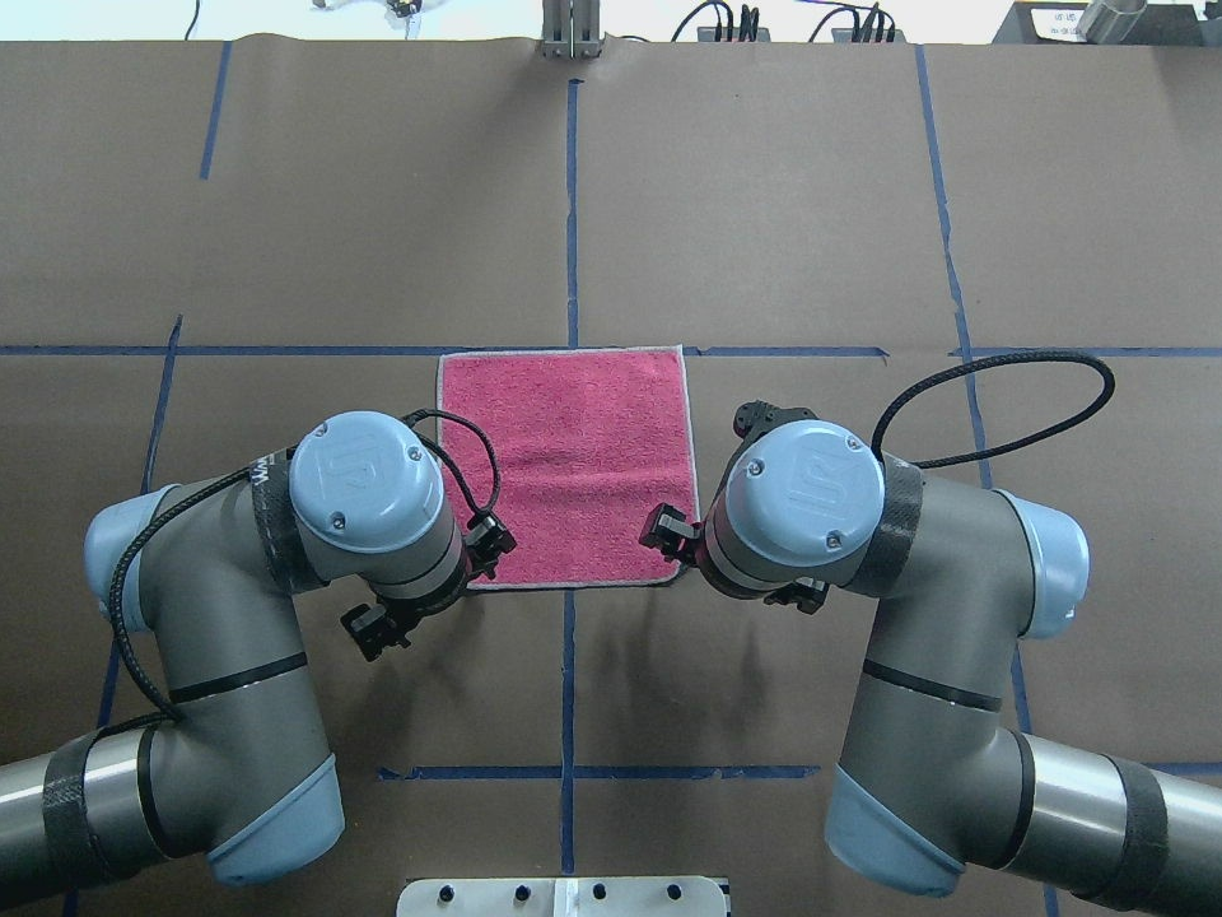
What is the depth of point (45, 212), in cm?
94.8
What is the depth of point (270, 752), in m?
0.482
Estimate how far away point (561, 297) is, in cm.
92.3
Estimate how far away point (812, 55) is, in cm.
103.5
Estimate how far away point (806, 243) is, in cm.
94.4
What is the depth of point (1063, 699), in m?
0.786
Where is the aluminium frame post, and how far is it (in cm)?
(569, 28), 98.9 cm
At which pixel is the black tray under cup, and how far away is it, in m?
(1027, 23), 1.101 m
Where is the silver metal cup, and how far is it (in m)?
(1104, 22), 1.081 m
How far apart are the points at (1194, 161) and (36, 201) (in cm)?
126.1
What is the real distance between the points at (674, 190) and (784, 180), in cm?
12.2
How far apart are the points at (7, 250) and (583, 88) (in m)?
0.642
